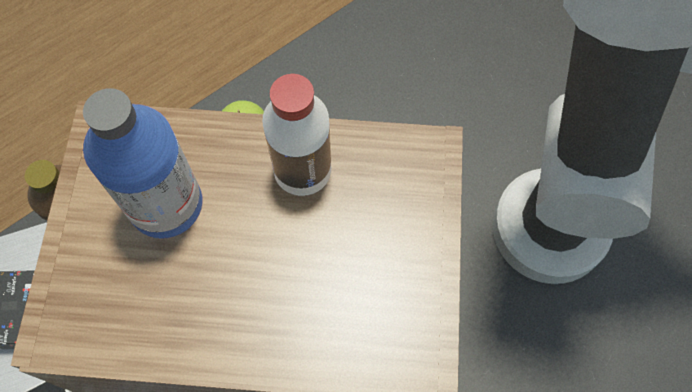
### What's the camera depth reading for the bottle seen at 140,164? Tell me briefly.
I'd estimate 19 inches.

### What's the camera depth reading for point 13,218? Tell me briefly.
I'd estimate 71 inches.

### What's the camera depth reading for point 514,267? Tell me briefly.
I'd estimate 31 inches.

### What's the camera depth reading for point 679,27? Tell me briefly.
I'd estimate 16 inches.

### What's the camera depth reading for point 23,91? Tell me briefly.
I'd estimate 76 inches.

